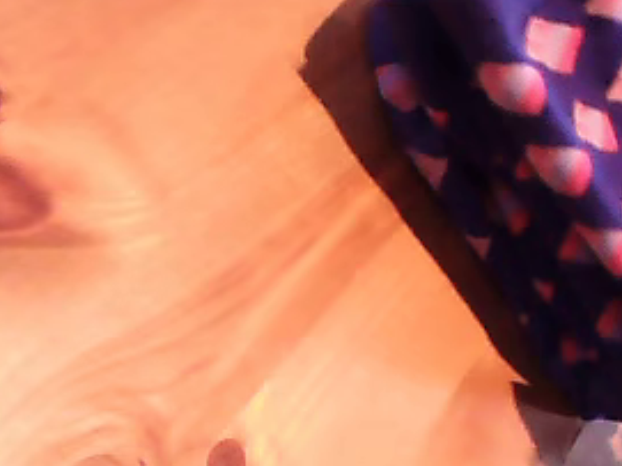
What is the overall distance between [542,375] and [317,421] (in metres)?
0.096

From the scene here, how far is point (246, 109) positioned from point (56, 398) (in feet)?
0.359

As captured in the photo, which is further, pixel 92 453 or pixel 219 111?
pixel 219 111

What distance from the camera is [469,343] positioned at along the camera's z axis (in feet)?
1.077

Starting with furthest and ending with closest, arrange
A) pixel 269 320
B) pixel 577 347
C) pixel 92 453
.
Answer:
1. pixel 577 347
2. pixel 269 320
3. pixel 92 453

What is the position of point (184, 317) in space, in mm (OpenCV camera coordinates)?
(-33, 22, 273)

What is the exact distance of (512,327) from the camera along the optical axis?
34.2cm

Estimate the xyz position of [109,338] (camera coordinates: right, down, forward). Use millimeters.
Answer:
(-50, 26, 259)

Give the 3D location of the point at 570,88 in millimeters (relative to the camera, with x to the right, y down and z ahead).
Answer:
(76, -43, 306)

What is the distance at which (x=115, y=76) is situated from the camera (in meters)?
0.291

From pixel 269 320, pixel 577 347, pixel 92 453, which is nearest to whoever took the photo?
pixel 92 453

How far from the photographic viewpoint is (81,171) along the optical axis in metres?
0.273

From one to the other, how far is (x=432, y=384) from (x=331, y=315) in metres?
0.040

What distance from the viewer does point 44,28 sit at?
0.284 metres

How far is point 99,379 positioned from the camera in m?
0.253

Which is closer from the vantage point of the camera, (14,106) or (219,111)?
(14,106)

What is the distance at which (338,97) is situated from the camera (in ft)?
1.108

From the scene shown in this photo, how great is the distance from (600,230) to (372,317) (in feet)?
0.235

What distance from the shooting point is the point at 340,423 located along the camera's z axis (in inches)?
11.32

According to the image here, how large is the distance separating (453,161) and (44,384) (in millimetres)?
149

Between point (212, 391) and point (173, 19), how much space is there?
0.112 meters

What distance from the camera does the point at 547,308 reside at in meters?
0.333

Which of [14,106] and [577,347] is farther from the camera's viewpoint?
[577,347]
